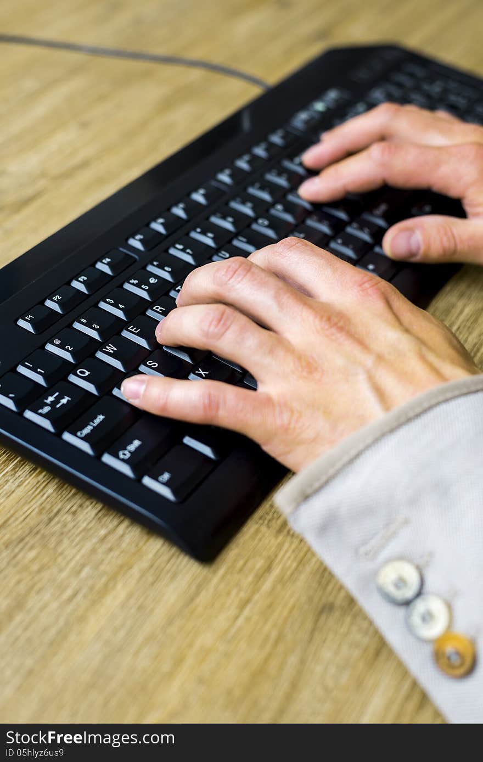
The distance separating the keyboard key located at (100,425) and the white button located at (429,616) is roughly 5.2 inches.
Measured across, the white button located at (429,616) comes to 0.6 inches.
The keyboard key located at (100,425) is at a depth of 15.9 inches.
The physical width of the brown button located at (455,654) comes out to 0.6 inches.
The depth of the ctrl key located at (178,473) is 15.6 inches.
